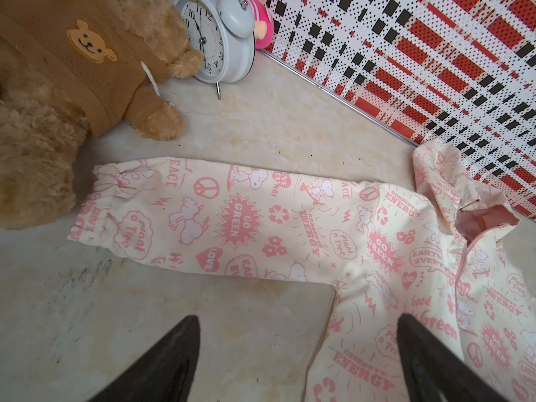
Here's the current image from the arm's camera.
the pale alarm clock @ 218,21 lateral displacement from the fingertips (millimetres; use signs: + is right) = -98
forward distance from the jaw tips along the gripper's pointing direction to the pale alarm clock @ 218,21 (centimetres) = 28.4
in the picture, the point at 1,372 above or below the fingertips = below
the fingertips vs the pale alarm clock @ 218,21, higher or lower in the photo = lower
